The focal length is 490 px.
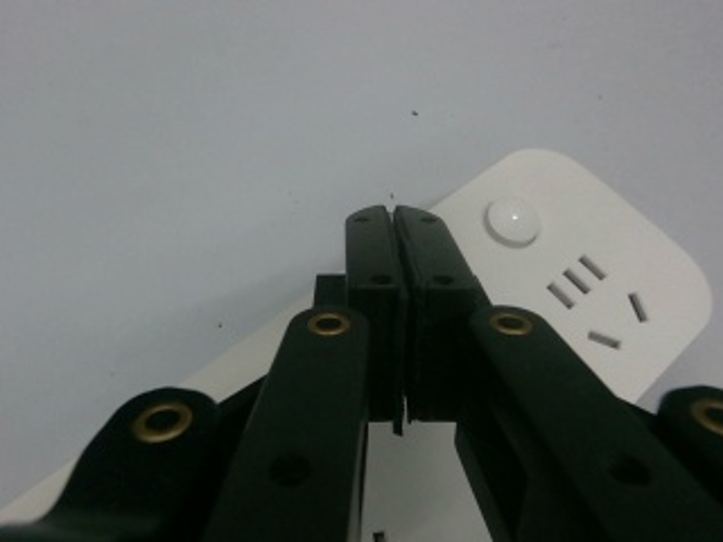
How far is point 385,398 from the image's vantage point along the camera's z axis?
85 mm

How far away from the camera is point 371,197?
172 millimetres

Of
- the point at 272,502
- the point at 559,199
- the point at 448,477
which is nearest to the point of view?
the point at 272,502

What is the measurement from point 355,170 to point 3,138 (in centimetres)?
13.0

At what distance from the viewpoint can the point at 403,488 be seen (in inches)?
3.97

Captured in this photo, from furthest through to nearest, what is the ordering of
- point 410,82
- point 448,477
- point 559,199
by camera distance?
point 410,82 > point 559,199 > point 448,477

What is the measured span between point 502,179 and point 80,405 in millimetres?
134

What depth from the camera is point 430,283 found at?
3.20 inches

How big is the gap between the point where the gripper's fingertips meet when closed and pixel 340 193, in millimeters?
70

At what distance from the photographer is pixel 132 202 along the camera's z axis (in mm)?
167

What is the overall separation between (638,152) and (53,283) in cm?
21.2

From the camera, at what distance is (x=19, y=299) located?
0.149 meters

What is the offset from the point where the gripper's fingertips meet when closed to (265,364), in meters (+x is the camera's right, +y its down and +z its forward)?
(-0.025, 0.026, 0.004)

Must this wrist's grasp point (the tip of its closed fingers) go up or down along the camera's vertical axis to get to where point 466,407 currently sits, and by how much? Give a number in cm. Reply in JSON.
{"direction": "down", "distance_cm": 2.7}

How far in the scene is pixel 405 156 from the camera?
0.182 metres

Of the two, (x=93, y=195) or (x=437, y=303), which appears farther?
(x=93, y=195)

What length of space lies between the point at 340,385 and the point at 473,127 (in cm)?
15.2

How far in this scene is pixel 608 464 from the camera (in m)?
0.052

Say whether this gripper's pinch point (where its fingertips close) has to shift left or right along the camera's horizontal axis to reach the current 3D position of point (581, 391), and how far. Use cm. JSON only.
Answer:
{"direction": "right", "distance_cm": 2.4}

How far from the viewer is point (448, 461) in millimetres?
103

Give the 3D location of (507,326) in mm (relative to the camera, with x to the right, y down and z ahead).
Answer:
(23, 9, 79)

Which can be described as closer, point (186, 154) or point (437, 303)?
point (437, 303)

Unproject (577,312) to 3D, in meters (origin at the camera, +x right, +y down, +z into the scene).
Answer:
(0.053, 0.010, 0.121)

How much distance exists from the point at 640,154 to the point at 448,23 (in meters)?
0.099

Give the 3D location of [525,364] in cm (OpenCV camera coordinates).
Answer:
(2.2, 1.3, 6.7)

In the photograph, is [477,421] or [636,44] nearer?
[477,421]

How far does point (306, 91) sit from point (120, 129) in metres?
0.072
